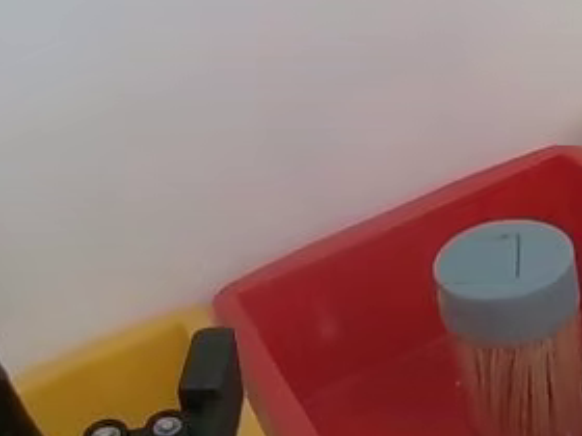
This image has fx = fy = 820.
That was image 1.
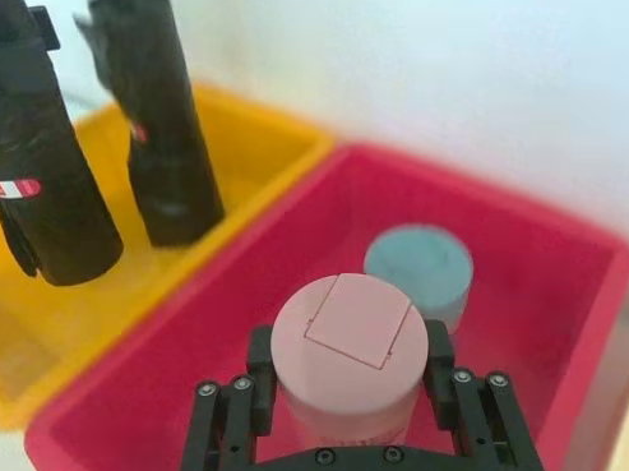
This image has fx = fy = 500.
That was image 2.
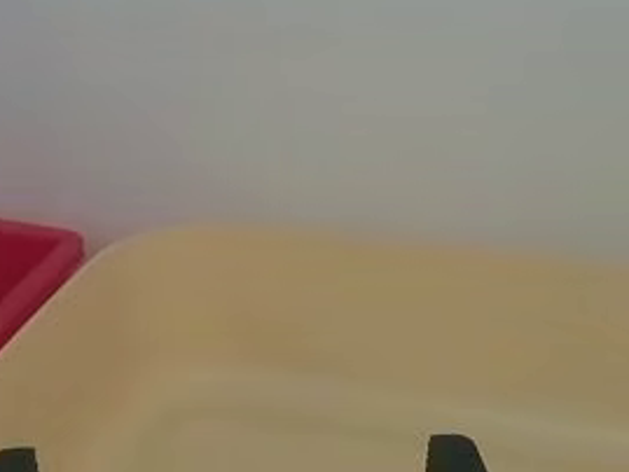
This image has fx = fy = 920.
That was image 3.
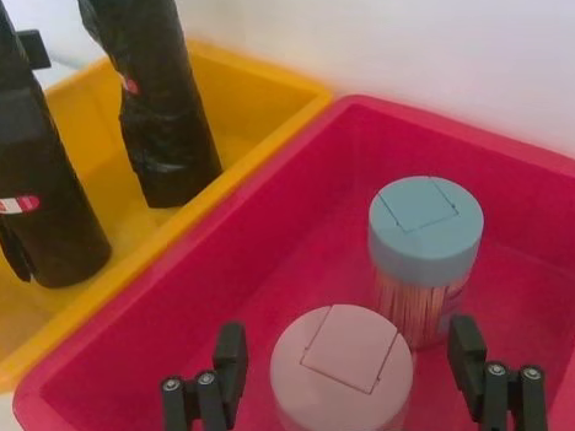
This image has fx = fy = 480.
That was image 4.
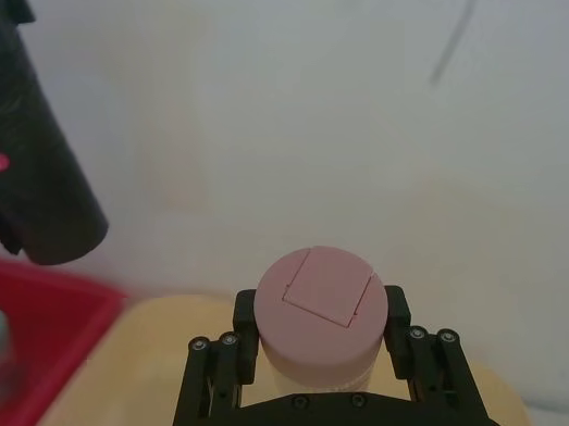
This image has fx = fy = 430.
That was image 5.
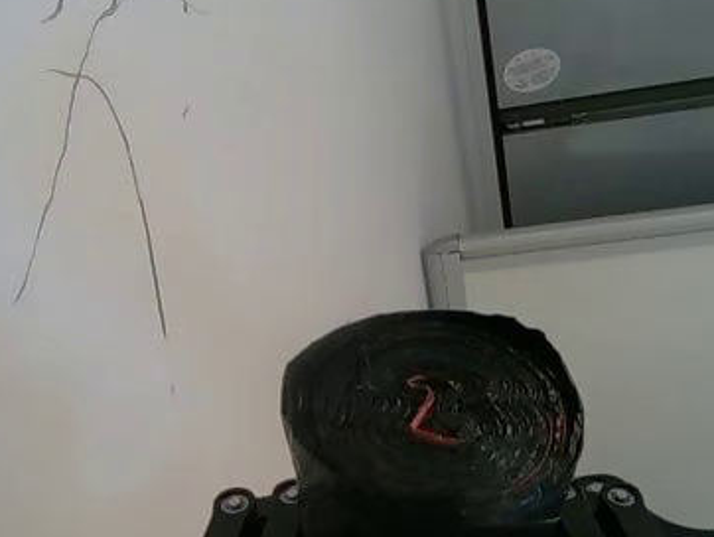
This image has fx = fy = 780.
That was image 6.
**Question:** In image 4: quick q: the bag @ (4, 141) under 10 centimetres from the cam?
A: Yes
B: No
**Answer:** B: No

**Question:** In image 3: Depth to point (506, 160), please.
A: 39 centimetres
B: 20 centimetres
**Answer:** A: 39 centimetres

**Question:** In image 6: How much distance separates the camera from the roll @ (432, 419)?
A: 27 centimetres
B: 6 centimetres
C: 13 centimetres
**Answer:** C: 13 centimetres

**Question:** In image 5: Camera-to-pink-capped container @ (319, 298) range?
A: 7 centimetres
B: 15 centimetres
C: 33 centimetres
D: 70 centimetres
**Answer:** B: 15 centimetres

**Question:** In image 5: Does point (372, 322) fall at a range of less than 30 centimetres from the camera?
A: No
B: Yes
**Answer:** B: Yes

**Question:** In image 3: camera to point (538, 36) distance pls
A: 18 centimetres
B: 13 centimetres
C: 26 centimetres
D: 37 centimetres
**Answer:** D: 37 centimetres

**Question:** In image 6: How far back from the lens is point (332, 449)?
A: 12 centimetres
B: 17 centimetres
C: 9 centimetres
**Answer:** A: 12 centimetres

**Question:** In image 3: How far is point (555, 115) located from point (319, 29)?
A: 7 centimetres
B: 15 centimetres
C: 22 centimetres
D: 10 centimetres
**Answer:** D: 10 centimetres

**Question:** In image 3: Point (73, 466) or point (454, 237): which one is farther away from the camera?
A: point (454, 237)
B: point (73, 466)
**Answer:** A: point (454, 237)

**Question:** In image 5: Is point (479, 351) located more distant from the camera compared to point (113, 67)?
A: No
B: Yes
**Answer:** B: Yes

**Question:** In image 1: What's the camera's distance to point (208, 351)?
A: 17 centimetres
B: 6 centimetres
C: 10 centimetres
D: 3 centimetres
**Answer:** A: 17 centimetres

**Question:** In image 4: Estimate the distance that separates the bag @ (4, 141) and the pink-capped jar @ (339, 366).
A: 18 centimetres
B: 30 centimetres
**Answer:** A: 18 centimetres

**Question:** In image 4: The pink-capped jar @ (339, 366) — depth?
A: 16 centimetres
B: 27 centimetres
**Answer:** A: 16 centimetres

